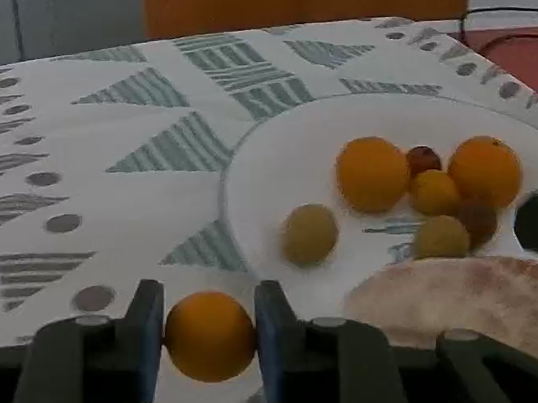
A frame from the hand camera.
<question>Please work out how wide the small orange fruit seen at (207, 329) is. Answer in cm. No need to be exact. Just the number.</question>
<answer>2</answer>
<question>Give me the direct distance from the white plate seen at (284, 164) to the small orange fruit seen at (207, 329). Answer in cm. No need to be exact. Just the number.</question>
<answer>18</answer>
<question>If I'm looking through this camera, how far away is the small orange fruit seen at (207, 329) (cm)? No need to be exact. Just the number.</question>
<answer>13</answer>
